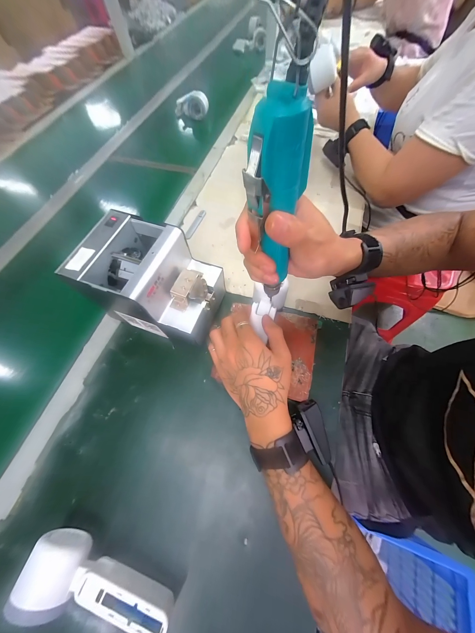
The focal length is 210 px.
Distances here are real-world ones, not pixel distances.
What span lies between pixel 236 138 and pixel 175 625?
0.958m

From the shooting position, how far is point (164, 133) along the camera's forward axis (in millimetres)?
832

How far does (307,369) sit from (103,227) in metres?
0.354

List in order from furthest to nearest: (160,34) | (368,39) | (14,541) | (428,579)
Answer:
(160,34), (368,39), (428,579), (14,541)

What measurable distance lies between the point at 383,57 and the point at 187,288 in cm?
72.9

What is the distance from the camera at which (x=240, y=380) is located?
0.259 m

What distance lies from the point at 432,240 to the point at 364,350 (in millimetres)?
281

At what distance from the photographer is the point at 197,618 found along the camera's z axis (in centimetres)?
23.1

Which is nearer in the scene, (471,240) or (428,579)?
(471,240)

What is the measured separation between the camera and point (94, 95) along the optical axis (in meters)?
0.937

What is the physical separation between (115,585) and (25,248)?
0.649 metres

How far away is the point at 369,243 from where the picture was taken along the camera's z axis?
25.0cm

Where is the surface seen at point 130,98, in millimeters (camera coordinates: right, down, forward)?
(-536, -1086, 1034)

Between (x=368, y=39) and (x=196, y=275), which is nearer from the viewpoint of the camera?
(x=196, y=275)

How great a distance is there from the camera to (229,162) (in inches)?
22.71

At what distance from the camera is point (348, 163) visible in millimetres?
521

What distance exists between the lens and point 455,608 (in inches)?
17.28

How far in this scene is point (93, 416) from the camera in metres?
0.322

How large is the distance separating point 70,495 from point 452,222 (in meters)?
0.643

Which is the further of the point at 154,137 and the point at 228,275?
the point at 154,137

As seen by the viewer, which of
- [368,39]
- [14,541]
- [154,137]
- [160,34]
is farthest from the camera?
[160,34]

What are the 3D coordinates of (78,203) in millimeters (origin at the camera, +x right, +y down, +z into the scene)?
(-426, -303, 554)

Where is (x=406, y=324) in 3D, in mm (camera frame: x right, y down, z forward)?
(657, 31, 808)
